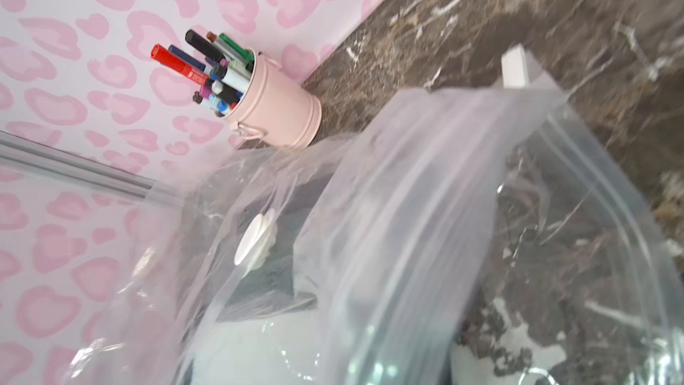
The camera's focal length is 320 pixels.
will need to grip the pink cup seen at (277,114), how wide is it 10.7 cm
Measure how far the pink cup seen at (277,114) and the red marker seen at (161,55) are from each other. 13.3 cm
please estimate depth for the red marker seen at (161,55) 33.5 cm
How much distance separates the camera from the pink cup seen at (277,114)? 40.2 cm
